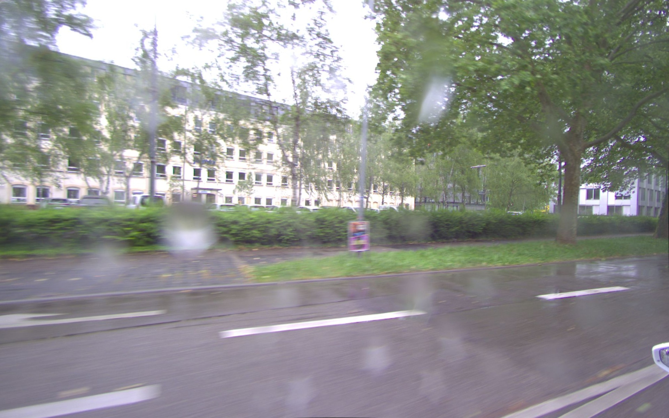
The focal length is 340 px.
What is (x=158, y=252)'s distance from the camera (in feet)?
37.1

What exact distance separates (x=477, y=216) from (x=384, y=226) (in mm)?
7152

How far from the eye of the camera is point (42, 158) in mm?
35407

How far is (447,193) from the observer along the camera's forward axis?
151ft

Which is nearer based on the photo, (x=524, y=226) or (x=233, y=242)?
(x=233, y=242)

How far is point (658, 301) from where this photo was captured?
6.28 metres

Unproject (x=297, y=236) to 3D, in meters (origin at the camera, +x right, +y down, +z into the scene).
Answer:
(-1.64, 0.98, 14.03)

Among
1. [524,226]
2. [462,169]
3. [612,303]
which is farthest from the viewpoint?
[462,169]

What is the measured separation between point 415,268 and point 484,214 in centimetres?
1343

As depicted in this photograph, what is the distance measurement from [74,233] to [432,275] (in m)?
10.8

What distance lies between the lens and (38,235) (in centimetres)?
1016

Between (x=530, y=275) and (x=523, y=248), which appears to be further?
(x=523, y=248)

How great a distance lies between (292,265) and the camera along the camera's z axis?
29.2 ft

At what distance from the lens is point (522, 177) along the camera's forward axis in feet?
159

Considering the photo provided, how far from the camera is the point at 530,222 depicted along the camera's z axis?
24.4 m

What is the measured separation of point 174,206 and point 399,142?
967 cm

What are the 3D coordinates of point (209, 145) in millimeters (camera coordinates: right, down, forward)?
(-10099, -5025, 27139)

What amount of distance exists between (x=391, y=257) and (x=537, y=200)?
170ft

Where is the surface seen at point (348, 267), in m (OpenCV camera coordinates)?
(0.31, 1.44, 9.12)

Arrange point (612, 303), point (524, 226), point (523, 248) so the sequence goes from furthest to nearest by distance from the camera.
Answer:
point (524, 226)
point (523, 248)
point (612, 303)

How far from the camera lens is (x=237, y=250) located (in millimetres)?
12305

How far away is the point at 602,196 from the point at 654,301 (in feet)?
265
